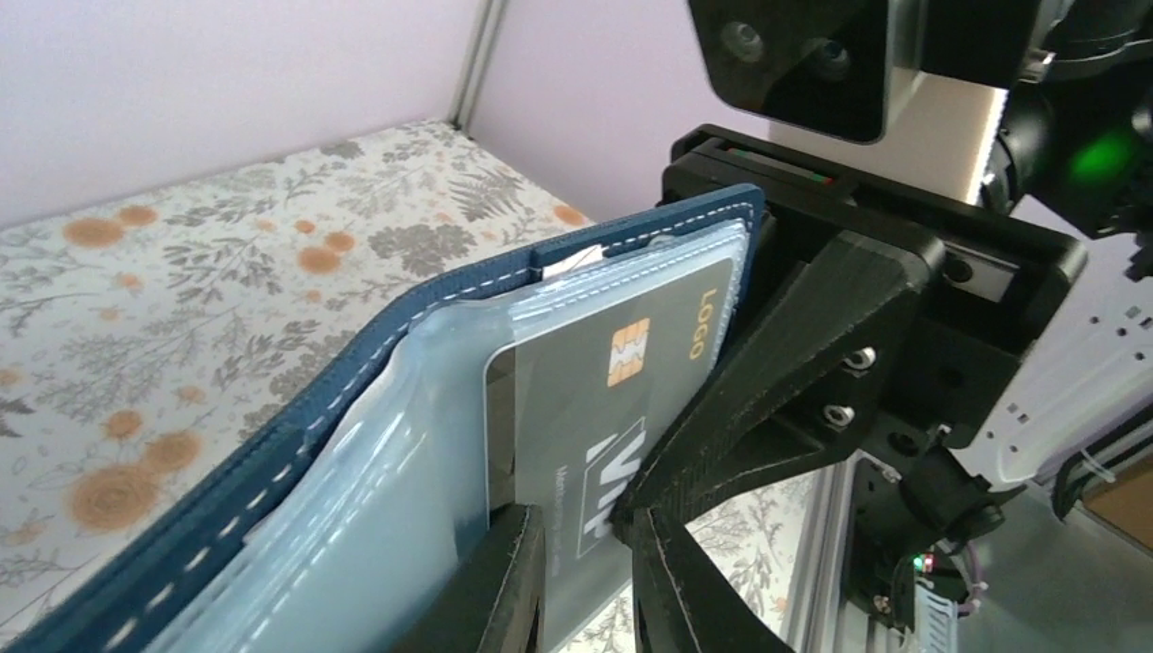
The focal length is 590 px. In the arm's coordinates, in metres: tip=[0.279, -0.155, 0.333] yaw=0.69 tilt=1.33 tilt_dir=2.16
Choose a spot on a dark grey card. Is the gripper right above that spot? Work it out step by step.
Dark grey card: at (594, 384)
Spot straight below the gripper: (550, 592)
Error right in the image ≈ -0.006 m (measured in the arm's xy plane; from this camera angle, the point appears right of the landing spot)
Error up in the image ≈ 0.016 m
Image right, in the arm's axes = (cos(yaw), sin(yaw)) = (cos(0.69), sin(0.69)) = (0.771, 0.637)
Image up, in the arm's axes = (-sin(yaw), cos(yaw)) = (-0.637, 0.771)
Move = error right * image right + error up * image up = -0.006 * (0.771, 0.637) + 0.016 * (-0.637, 0.771) = (-0.015, 0.009) m
Goal = tip + move = (0.279, -0.155) + (-0.015, 0.009) = (0.264, -0.146) m
Length of the move = sqrt((-0.015)^2 + 0.009^2) = 0.017 m
Lined up (within 0.02 m)? 0.017 < 0.02, so yes
